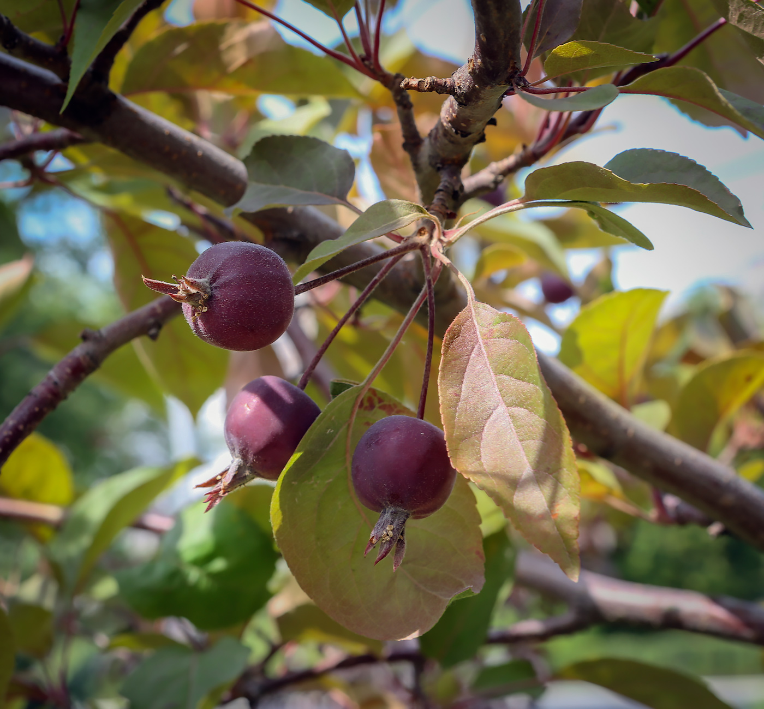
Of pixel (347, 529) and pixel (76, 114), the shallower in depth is pixel (347, 529).
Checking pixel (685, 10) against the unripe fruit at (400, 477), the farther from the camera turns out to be pixel (685, 10).
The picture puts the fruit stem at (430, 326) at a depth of 186 mm.
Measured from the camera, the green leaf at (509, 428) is 159 mm away.
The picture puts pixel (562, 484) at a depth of 153 mm.
